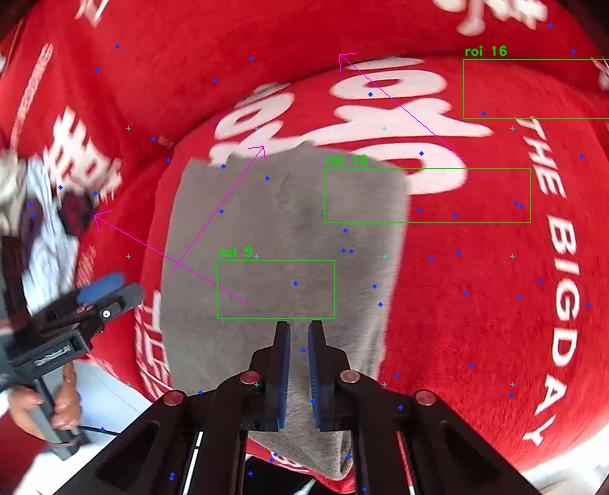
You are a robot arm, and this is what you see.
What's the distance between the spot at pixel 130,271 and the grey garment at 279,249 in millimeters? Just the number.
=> 414
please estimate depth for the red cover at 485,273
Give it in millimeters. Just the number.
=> 165
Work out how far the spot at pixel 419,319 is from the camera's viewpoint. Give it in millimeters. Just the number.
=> 179
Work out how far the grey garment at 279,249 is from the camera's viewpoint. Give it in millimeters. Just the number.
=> 191
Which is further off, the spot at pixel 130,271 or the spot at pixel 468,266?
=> spot at pixel 130,271
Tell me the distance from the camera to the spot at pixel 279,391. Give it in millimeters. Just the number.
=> 74
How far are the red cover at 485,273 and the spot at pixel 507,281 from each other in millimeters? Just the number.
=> 23
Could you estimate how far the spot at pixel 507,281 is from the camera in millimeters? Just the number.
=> 155
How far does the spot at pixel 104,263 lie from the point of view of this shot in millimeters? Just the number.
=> 451
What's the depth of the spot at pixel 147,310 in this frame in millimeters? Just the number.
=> 342
